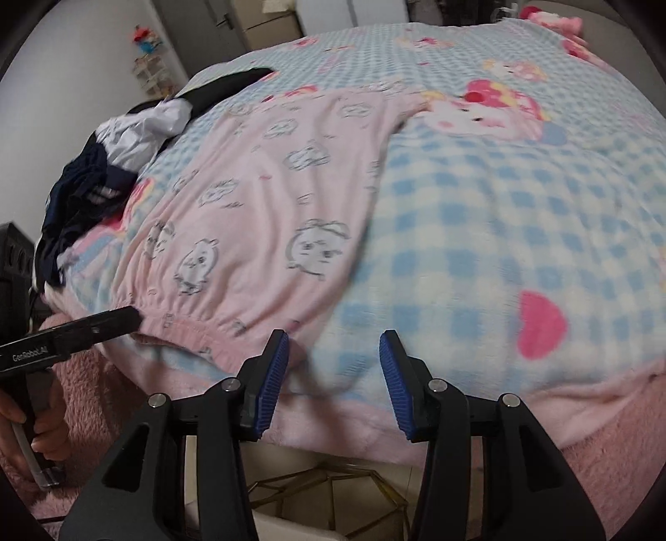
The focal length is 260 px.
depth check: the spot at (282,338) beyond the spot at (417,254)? no
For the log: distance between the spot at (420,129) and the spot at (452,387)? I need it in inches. 8.6 in
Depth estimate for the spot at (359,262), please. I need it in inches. 5.7 in
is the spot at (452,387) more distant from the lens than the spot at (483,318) no
